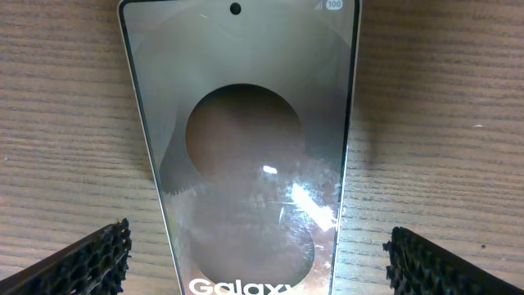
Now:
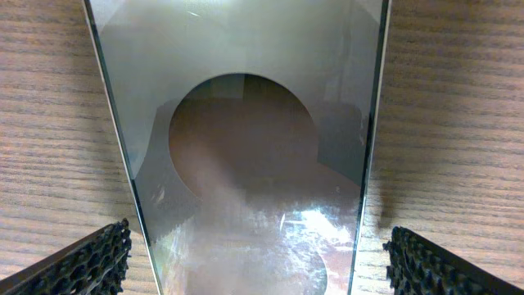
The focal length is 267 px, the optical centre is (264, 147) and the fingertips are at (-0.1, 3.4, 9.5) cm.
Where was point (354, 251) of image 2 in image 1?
[336, 227]
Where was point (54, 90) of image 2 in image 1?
[92, 96]
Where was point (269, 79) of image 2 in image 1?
[265, 87]
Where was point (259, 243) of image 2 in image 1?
[258, 221]
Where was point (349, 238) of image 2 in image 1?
[332, 216]
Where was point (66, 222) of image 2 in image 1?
[97, 205]
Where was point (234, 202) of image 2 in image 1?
[238, 187]
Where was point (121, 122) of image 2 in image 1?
[147, 121]
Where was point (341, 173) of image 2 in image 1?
[323, 163]
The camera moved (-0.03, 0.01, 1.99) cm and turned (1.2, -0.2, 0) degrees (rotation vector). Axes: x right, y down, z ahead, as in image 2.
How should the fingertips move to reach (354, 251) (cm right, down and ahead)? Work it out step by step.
In image 1: (336, 227)
Lens distortion: small
With the camera's turn undone = (336, 227) rotated by (-1.2, 0.2, 0) degrees = (337, 233)
Shift in y = 233 - 251 = -18 px
Pixels from centre = 233 - 147 = 86 px
Depth = (focal length * move down - pixels from centre * move ahead) / shift = (267 * 0.01 - 86 * 1.99) / (-18) = (2.67 - 171.14) / (-18) = -168.47 / (-18) = 9.4 cm
Right of the camera = (x - centre x) * depth / focal length = (354 - 264) * 9.4 / 267 = 3.2 cm
Down from the camera = (y - centre y) * depth / focal length = (251 - 147) * 9.4 / 267 = 3.7 cm
From the fingertips = (right, down, depth) - fingertips = (3.2, 3.7, 9.4) - (-0.1, 3.4, 9.5) = (3.3, 0.3, -0.1) cm
Is that point where the fingertips would close? maybe
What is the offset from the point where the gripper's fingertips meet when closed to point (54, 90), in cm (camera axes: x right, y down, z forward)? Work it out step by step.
In image 1: (92, 96)
Lens distortion: small
With the camera's turn undone = (92, 96) rotated by (-1.2, 0.2, 0) degrees = (94, 102)
Shift in x = 94 - 54 = 40 px
Pixels from centre = 94 - 264 = -170 px
Depth = (focal length * move right - pixels from centre * move ahead) / shift = (267 * (-0.03) - (-170) * 1.99) / 40 = (-8.01 - (-338.3)) / 40 = 330.29 / 40 = 8.3 cm
Right of the camera = (x - centre x) * depth / focal length = (54 - 264) * 8.3 / 267 = -6.5 cm
Down from the camera = (y - centre y) * depth / focal length = (90 - 147) * 8.3 / 267 = -1.8 cm
From the fingertips = (right, down, depth) - fingertips = (-6.5, -1.8, 8.3) - (-0.1, 3.4, 9.5) = (-6.4, -5.2, -1.2) cm
Is that point where the fingertips would close? no
